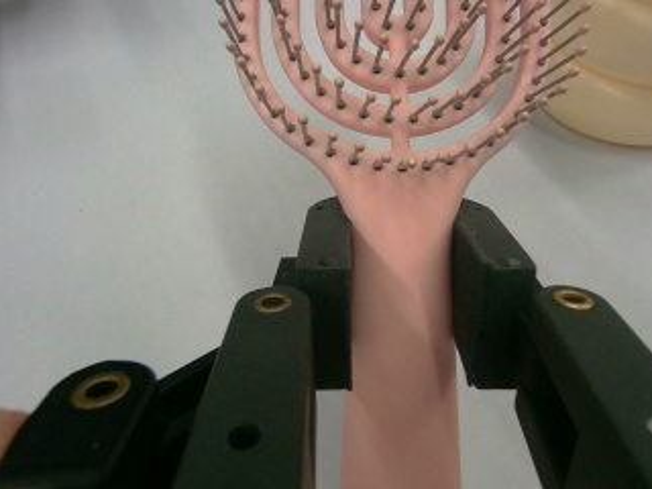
Operator: How far away from the viewer does point <310, 155> sit?
(A) 2 inches (B) 7 inches (C) 12 inches (D) 4 inches
Robot: (D) 4 inches
Operator: In terms of distance to the camera, which is greater: point <284, 329> or point <166, 255>?
(A) point <166, 255> (B) point <284, 329>
Robot: (A) point <166, 255>
Operator: Point <386, 339> — depth?
(A) 2 inches (B) 4 inches (C) 8 inches
Robot: (B) 4 inches
Operator: How far apart are point <161, 231> and point <473, 443> in real space, point to point?
(A) 6 inches (B) 4 inches (C) 9 inches (D) 3 inches
Robot: (A) 6 inches
